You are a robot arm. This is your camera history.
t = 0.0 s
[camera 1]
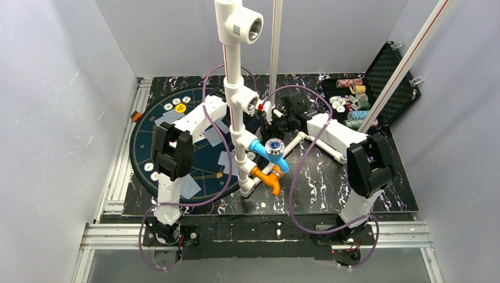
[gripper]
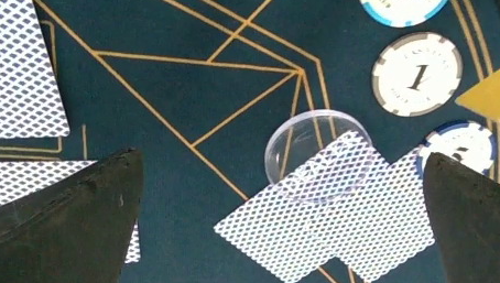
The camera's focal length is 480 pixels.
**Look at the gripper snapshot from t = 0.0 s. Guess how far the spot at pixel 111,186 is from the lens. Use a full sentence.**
In camera coordinates, the spot at pixel 111,186 has a depth of 12.9 centimetres.

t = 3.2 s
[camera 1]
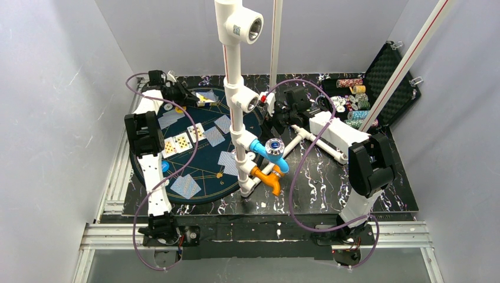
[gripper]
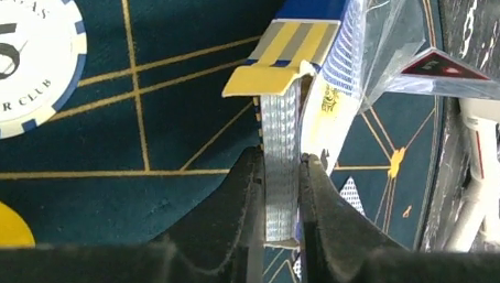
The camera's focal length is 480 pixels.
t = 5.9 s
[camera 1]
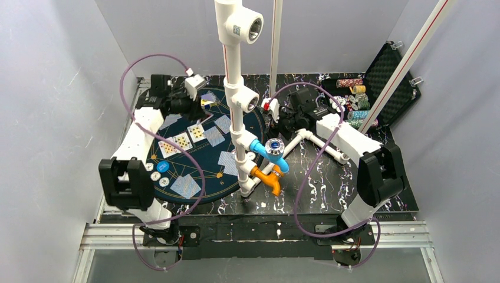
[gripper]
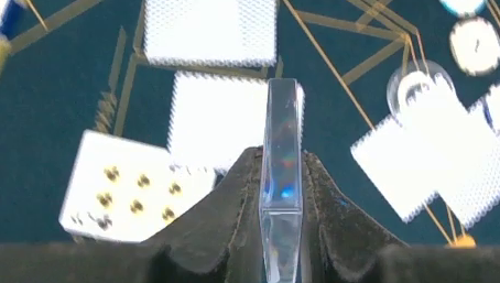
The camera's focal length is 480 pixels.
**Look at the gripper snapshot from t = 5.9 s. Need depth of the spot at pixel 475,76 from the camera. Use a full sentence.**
The spot at pixel 475,76 appears at a camera distance of 33.6 centimetres.

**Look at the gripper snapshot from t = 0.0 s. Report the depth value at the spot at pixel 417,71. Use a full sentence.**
The z-distance from the camera to the spot at pixel 417,71 is 20.2 centimetres.

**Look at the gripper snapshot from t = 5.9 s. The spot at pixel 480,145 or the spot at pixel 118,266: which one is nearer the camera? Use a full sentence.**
Of the spot at pixel 480,145 and the spot at pixel 118,266, nearest the camera position is the spot at pixel 118,266.

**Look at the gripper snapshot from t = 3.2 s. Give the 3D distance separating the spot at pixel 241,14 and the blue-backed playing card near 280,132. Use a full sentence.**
distance from the spot at pixel 241,14 to the blue-backed playing card near 280,132 is roughly 5.7 centimetres

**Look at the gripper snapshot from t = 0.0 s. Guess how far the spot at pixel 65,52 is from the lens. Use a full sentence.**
The picture puts the spot at pixel 65,52 at a depth of 19.0 centimetres.

